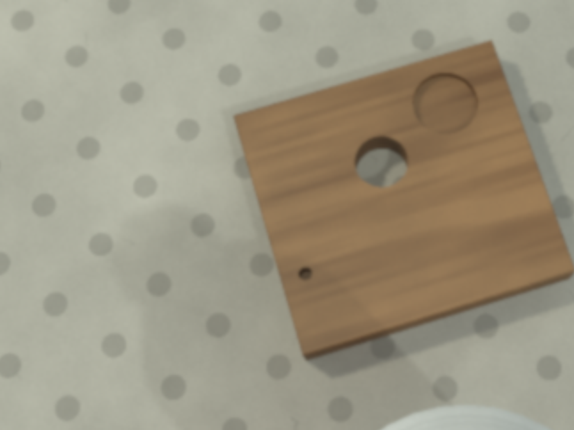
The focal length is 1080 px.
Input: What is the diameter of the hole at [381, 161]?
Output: Around 17 mm.
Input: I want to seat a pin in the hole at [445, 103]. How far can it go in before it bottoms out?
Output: Around 3 mm.
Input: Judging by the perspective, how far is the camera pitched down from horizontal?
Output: Around 75 deg.
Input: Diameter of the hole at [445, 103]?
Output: Around 21 mm.
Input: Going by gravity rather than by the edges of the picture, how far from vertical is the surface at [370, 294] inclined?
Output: Around 90 deg.
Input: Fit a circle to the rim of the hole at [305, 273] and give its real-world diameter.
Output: Around 4 mm.
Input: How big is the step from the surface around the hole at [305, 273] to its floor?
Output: Around 8 mm.
